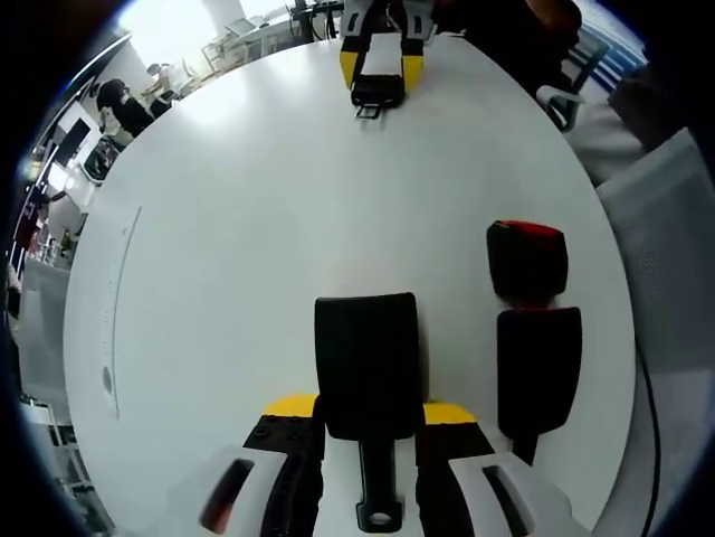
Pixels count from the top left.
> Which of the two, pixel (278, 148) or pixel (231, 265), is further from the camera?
pixel (278, 148)
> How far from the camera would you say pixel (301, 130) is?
19.0 centimeters
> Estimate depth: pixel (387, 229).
15.2 centimeters
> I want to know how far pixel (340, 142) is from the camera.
17.8 centimeters
